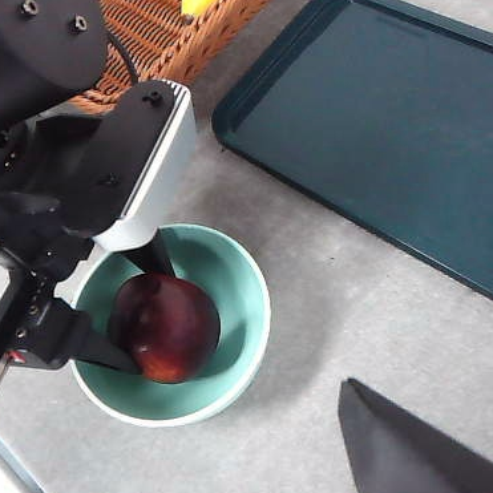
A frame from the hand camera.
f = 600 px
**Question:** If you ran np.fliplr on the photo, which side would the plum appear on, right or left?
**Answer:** Right.

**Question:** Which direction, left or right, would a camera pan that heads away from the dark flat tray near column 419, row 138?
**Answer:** Left.

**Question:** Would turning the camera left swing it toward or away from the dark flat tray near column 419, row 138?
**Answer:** Away from.

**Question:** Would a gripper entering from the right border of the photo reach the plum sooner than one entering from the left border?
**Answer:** No.

